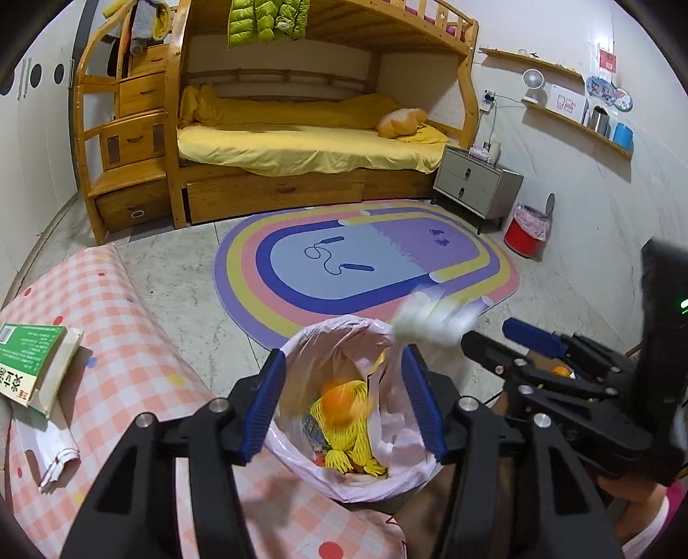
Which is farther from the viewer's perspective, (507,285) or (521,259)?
(521,259)

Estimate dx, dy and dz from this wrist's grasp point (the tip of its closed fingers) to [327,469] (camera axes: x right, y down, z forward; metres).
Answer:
(-0.017, 0.158, 0.108)

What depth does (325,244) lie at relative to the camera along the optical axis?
3.499ft

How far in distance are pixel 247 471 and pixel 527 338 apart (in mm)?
217

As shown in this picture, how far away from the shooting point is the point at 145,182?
2.854ft

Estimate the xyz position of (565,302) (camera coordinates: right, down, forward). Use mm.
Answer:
(1227, 65, 1081)

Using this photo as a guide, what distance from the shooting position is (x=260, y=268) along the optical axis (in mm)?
894

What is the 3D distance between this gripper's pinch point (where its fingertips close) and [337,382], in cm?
34.6

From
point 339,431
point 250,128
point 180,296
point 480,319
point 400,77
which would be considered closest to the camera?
point 339,431

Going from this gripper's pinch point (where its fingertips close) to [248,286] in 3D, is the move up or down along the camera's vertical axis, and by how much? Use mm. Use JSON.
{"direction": "up", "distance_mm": 49}

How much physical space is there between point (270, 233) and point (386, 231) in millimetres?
542

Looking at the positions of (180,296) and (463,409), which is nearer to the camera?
(463,409)

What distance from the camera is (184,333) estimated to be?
2.099 ft

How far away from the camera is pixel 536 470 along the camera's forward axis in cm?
4.4

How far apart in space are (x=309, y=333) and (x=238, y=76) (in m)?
2.435

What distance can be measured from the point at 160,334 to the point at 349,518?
236 mm

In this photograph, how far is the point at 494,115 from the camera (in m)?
1.342

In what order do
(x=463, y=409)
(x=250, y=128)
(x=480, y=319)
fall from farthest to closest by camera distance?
(x=250, y=128)
(x=480, y=319)
(x=463, y=409)

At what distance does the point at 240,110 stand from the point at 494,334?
2.147m

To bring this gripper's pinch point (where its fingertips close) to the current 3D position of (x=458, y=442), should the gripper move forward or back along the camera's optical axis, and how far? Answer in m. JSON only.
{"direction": "back", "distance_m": 0.068}

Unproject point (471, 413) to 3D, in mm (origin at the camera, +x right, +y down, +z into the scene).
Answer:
(40, 38, 70)

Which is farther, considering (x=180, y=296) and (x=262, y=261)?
(x=262, y=261)

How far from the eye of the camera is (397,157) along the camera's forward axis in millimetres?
1349

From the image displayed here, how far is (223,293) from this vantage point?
77.7 centimetres

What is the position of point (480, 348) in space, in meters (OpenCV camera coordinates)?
(0.083, 0.035, 0.143)

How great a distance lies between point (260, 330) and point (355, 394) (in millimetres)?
406

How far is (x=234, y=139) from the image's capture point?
37.19 inches
